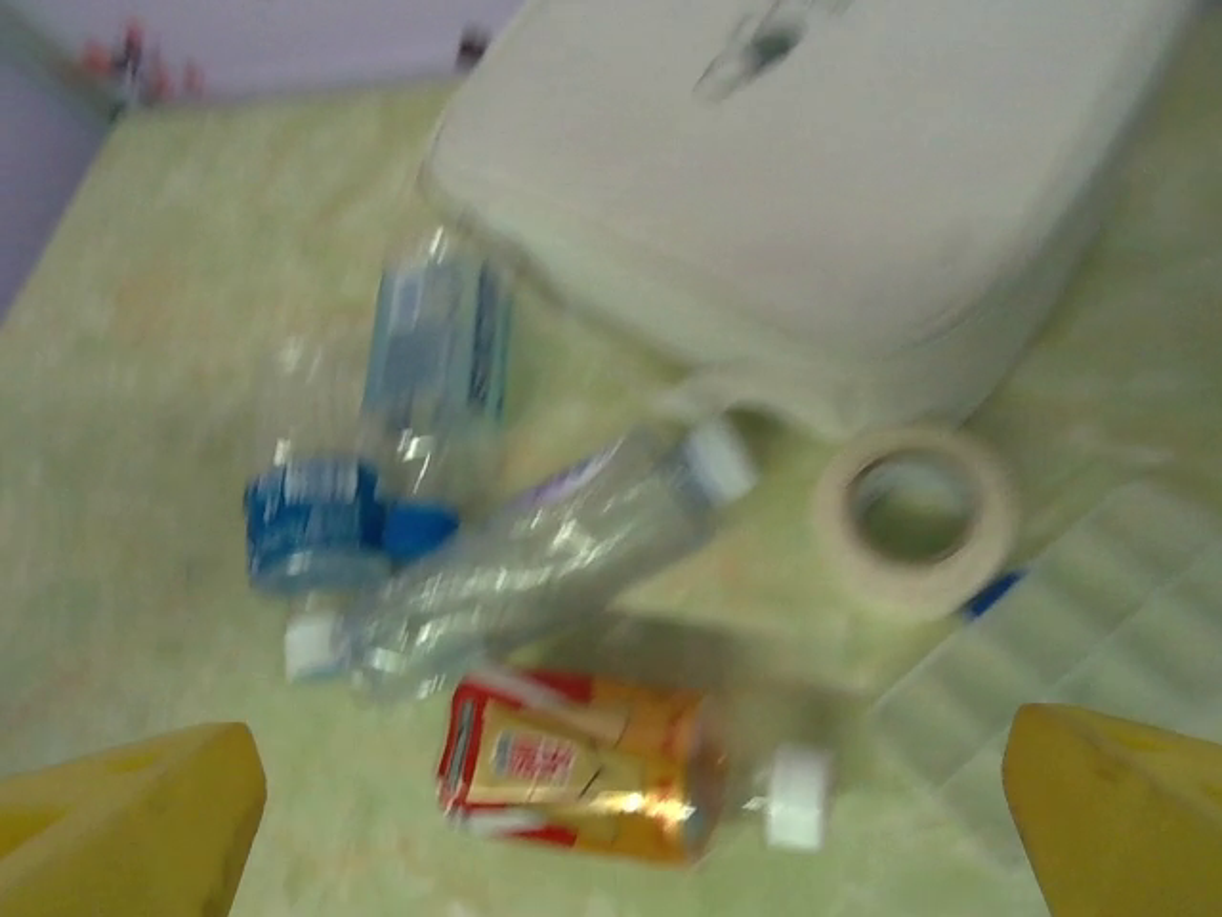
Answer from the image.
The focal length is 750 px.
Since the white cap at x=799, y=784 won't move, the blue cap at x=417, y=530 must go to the right in the image to meet it.
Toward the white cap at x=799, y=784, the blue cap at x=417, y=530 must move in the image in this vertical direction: down.
